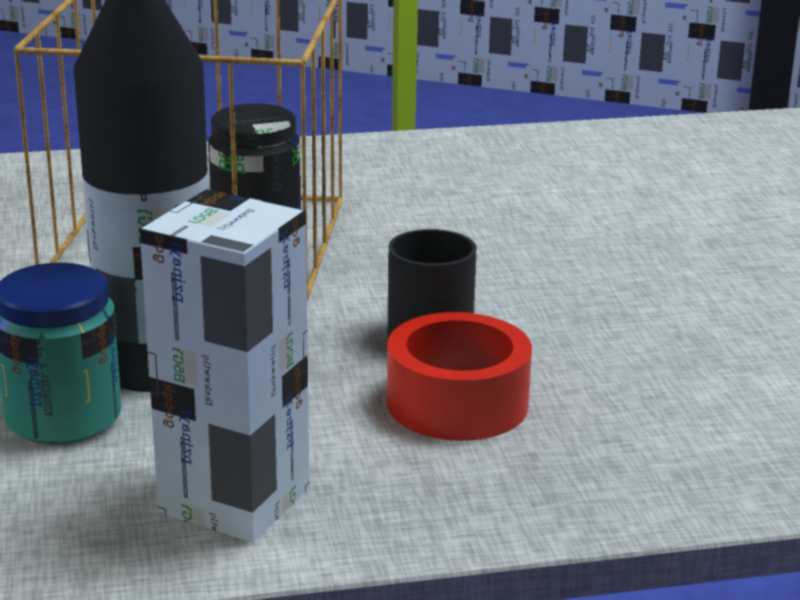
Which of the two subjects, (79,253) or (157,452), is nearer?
(157,452)

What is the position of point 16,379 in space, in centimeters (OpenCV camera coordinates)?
(-25.7, 5.3, 104.5)

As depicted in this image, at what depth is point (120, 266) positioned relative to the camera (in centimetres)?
109.2

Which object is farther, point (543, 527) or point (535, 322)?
point (535, 322)

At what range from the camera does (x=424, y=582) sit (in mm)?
940

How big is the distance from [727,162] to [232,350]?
0.798m

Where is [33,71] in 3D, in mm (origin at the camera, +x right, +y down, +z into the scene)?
(-1059, -660, 4510)

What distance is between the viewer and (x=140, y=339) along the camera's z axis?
1115 mm

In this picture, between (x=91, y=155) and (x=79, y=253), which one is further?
(x=79, y=253)

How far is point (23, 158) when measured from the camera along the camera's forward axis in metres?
1.548

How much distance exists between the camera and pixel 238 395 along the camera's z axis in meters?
0.924

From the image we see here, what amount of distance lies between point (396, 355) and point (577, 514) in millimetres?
176

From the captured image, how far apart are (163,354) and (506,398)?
0.259 meters

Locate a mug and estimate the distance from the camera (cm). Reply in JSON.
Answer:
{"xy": [429, 281], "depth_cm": 115.9}

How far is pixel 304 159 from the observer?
121.6cm

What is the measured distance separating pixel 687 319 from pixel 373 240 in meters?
0.293

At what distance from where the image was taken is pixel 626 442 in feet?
3.548

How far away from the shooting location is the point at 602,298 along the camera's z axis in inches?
50.55
